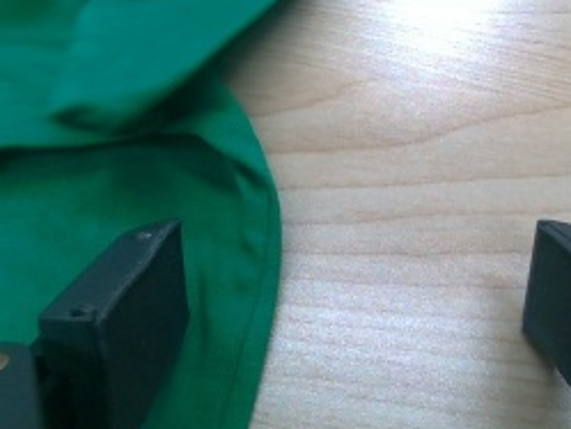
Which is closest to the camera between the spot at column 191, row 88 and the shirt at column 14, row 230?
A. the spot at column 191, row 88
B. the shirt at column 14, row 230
B. the shirt at column 14, row 230

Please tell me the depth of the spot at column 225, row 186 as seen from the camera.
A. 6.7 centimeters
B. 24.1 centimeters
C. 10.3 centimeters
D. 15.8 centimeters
C. 10.3 centimeters

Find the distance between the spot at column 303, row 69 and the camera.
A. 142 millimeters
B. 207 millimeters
A. 142 millimeters

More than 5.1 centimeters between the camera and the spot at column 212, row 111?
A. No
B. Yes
B. Yes

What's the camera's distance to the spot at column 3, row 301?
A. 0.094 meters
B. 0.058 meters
A. 0.094 meters

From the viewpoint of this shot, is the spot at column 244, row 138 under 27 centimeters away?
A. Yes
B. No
A. Yes

